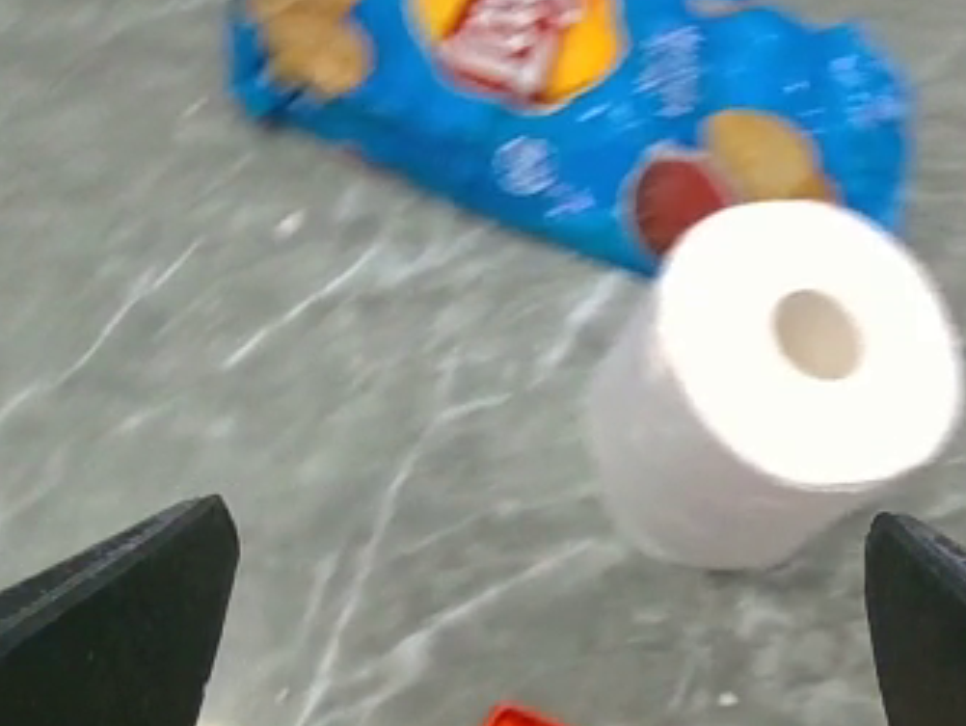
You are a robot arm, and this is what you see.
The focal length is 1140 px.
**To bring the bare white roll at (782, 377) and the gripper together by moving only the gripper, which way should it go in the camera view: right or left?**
right

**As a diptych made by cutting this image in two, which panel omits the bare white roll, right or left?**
left

